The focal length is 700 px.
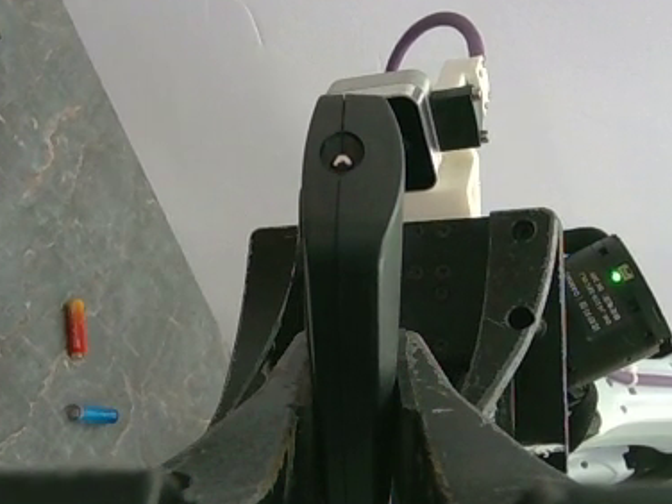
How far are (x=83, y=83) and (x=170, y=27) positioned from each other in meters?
0.122

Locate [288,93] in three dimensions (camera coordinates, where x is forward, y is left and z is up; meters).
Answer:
(0.763, 0.051, 0.171)

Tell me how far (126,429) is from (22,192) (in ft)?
0.596

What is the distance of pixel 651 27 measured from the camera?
733 mm

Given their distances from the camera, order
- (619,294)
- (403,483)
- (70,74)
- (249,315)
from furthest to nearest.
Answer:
(70,74)
(619,294)
(249,315)
(403,483)

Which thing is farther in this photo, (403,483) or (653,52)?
(653,52)

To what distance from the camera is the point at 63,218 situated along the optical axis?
53.9cm

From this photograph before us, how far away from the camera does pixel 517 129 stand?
762 millimetres

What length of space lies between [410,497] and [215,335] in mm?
682

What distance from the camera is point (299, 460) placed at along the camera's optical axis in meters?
0.092

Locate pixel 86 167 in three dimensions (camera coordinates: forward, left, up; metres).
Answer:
(0.617, 0.215, 0.073)

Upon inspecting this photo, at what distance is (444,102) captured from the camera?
0.255 meters

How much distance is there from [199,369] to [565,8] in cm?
53.1

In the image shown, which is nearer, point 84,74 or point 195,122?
point 84,74

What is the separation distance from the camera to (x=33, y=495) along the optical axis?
0.112 ft

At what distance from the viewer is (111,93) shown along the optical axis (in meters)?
0.765

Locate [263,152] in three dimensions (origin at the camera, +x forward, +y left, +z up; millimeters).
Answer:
(774, 79, 108)

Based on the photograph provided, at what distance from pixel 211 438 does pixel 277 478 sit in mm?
19

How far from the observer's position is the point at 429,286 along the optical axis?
9.55 inches

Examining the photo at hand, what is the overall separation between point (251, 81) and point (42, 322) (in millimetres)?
395

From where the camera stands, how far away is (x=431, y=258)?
245mm

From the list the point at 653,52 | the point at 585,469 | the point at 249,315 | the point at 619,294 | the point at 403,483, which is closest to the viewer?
the point at 403,483
